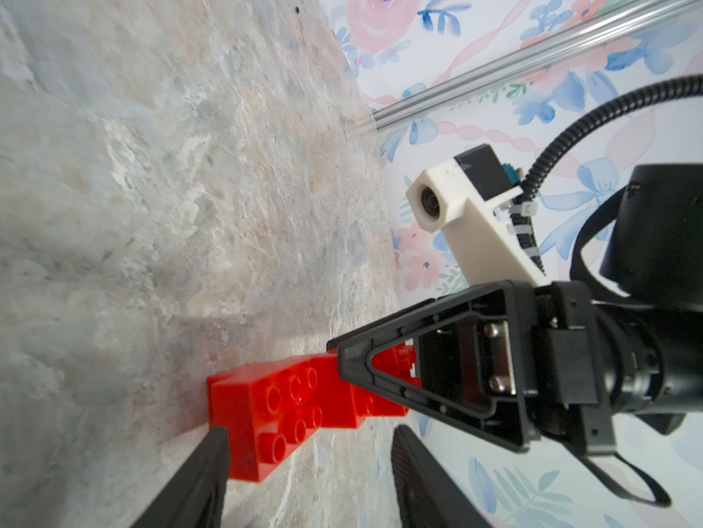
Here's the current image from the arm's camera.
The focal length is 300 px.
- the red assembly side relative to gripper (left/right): left
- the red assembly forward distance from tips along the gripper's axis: 0.017 m
